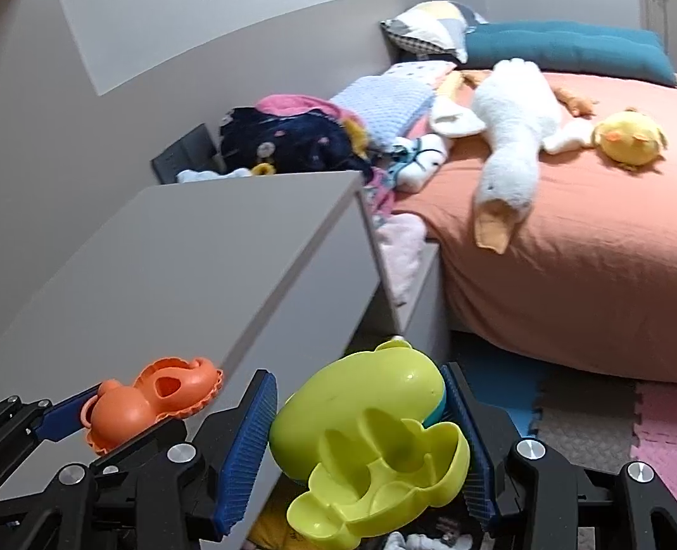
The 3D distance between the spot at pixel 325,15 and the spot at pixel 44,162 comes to 109.5 cm.
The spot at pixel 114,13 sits 55.7 cm from the camera.
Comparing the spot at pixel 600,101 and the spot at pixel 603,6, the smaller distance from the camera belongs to the spot at pixel 600,101.
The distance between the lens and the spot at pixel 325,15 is 118.2 cm.
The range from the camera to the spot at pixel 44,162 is 51.7 cm.
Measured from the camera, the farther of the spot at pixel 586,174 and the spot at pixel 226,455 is the spot at pixel 586,174.
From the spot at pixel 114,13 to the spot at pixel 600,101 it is 152.3 cm.
